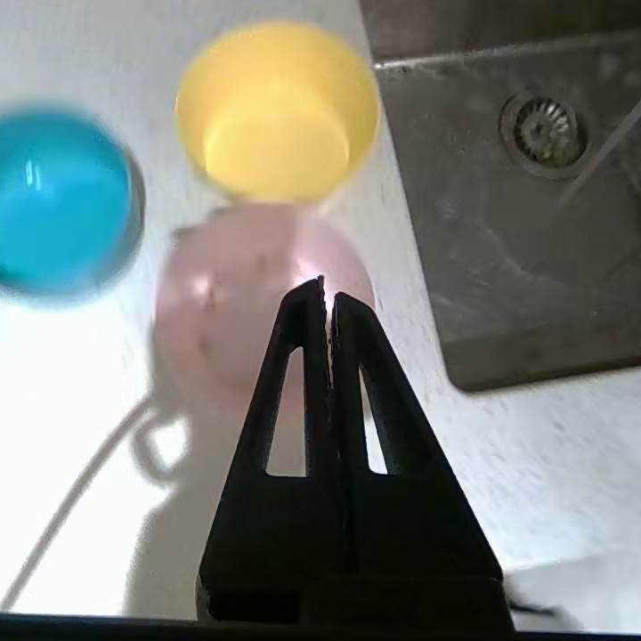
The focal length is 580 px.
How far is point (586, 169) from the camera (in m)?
0.616
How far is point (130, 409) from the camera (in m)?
0.351
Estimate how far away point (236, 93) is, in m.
0.382
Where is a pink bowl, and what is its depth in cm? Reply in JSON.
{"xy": [262, 247], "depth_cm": 35.2}
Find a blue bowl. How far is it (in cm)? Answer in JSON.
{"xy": [28, 181], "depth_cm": 37.1}
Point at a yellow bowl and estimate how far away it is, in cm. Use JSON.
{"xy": [278, 96], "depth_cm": 38.7}
